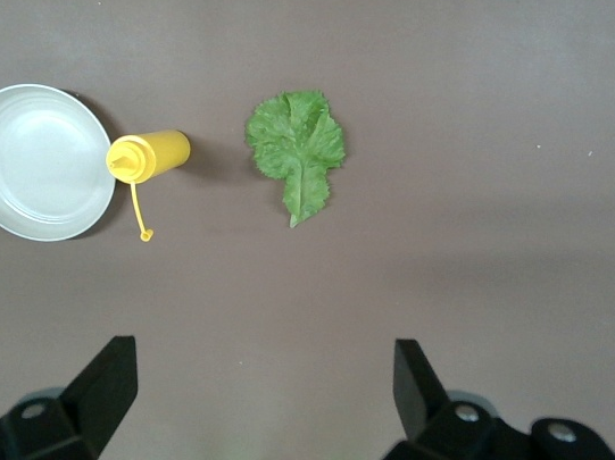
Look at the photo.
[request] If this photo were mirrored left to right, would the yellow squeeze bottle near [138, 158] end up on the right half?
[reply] yes
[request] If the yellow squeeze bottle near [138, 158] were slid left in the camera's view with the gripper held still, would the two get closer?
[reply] no
